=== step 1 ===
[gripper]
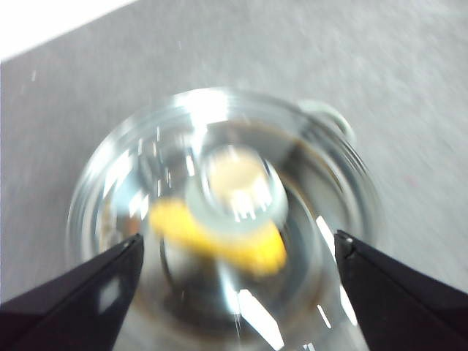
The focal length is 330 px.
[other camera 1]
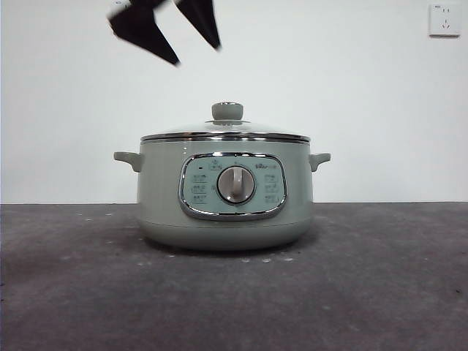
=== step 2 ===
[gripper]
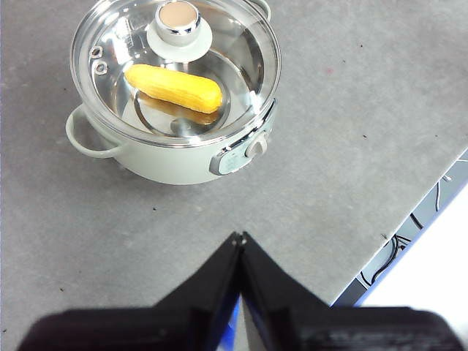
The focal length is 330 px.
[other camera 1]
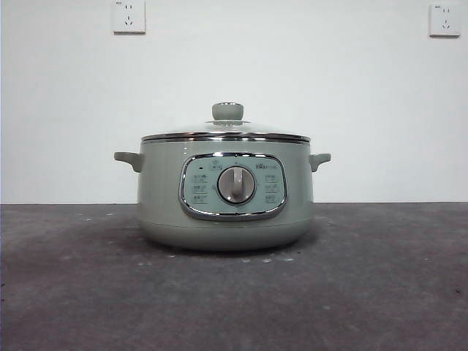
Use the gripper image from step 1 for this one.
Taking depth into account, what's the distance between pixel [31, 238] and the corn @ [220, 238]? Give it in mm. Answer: 274 millimeters
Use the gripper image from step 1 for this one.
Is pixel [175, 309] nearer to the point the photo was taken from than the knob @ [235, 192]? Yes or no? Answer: No
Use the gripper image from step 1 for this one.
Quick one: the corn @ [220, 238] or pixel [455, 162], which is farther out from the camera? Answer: Pixel [455, 162]
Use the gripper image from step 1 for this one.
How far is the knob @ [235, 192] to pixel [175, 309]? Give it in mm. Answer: 150 millimeters
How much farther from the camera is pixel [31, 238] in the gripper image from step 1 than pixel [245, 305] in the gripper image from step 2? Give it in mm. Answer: 270 millimeters
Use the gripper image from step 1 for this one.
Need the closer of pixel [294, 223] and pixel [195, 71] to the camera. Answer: Pixel [294, 223]
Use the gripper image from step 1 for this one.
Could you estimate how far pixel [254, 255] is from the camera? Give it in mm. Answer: 265 millimeters
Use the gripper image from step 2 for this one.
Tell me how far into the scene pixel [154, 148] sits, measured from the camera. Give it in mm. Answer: 354 millimeters
